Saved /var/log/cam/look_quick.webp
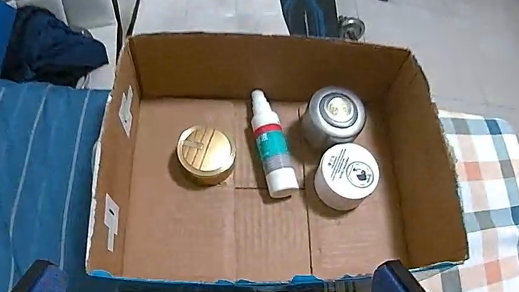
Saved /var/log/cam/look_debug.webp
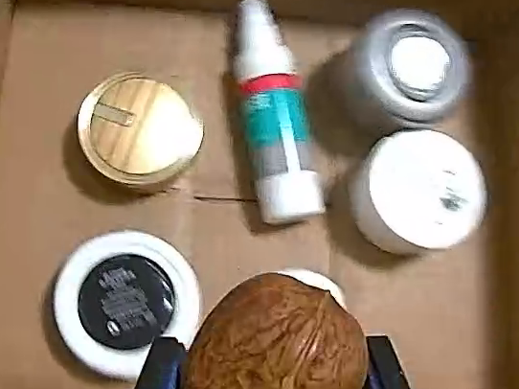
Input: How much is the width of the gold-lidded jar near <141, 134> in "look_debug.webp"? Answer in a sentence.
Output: Side to side, the width of the gold-lidded jar near <141, 134> in "look_debug.webp" is about 2.6 inches.
